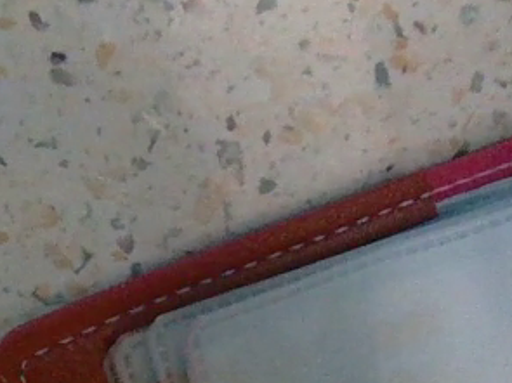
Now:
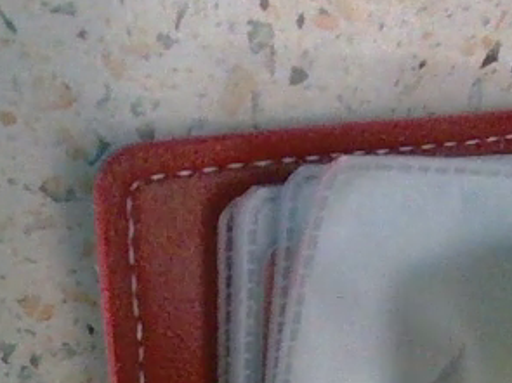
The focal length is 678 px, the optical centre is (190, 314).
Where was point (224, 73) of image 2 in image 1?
[196, 188]
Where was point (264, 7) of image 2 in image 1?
[231, 128]
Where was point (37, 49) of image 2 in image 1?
[25, 178]
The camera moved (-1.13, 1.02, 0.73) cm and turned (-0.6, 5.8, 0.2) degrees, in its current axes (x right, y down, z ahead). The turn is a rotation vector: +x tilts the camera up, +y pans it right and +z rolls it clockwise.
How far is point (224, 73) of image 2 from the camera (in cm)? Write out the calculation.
In image 1: (196, 188)
Lens distortion: small
Without the rotation = (196, 188) rotated by (0.6, -5.8, -0.2) degrees = (127, 180)
Disparity in y = 180 - 73 = 107 px
Pixels from centre = 180 - 314 = -134 px
Depth = (focal length · move down - pixels from centre · move ahead) / disparity = (678 · 1.02 - (-134) · 0.73) / 107 = (691.56 - (-97.82)) / 107 = 789.38 / 107 = 7.4 cm
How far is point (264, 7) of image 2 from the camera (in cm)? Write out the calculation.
In image 1: (231, 128)
Lens distortion: small
Without the rotation = (231, 128) rotated by (0.6, -5.8, -0.2) degrees = (162, 120)
Disparity in y = 120 - 7 = 113 px
Pixels from centre = 120 - 314 = -194 px
Depth = (focal length · move down - pixels from centre · move ahead) / disparity = (678 · 1.02 - (-194) · 0.73) / 113 = (691.56 - (-141.62)) / 113 = 833.18 / 113 = 7.4 cm
